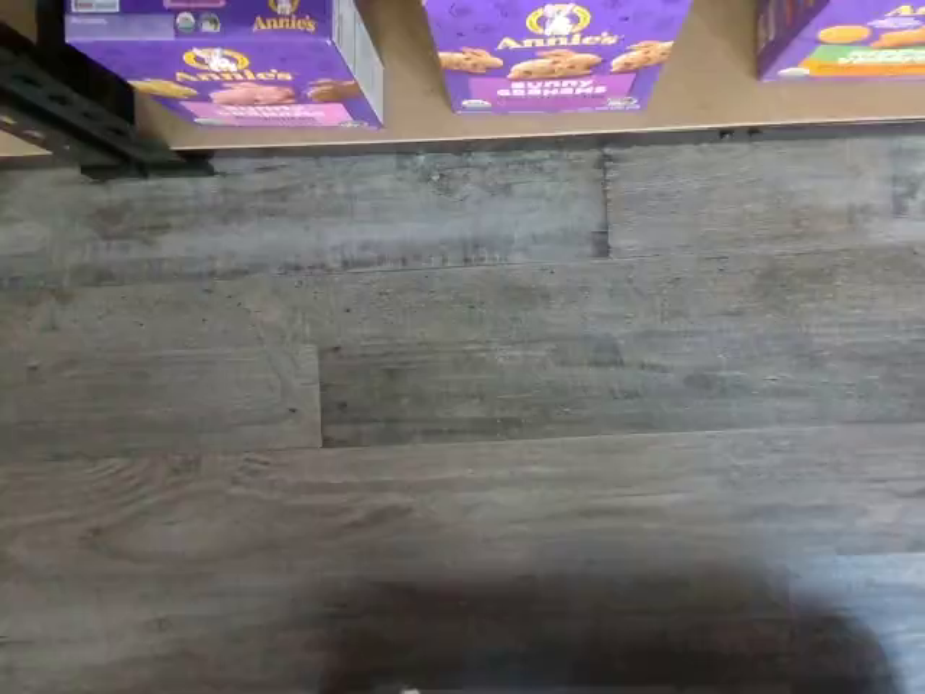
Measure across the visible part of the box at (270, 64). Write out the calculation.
Physical size: about 17.9 cm
Endpoints: (100, 64), (379, 64)
Size in pixels = 379 - 100 = 279 px
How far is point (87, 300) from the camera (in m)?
0.724
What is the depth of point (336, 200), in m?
0.715
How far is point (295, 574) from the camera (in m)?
0.710
